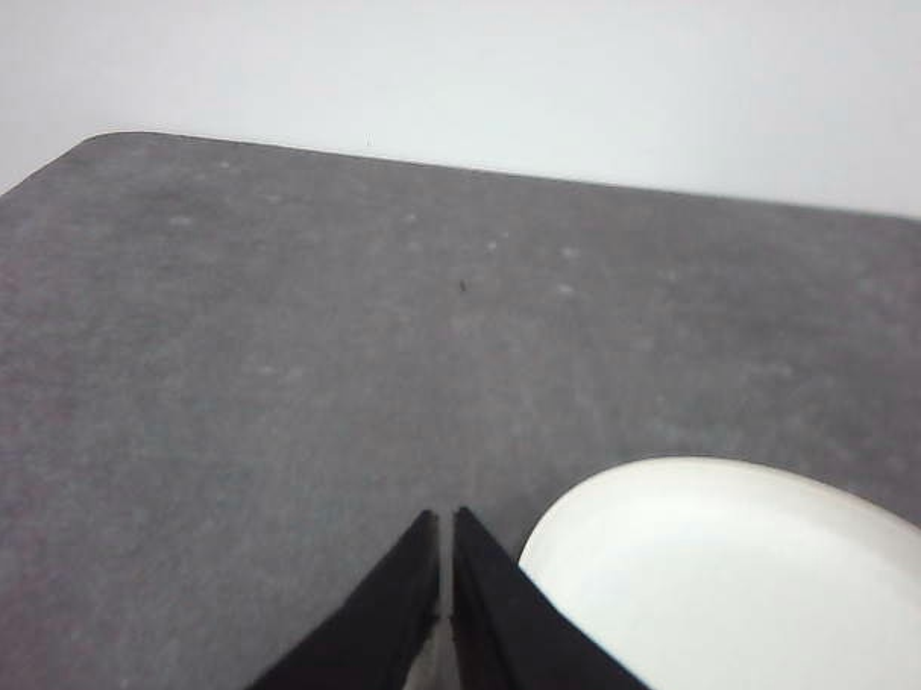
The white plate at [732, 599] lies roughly 7.8 inches from the fingertips.
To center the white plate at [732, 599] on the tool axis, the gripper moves 4.4 inches to the right and 4.4 inches down.
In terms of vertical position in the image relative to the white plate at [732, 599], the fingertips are further up.
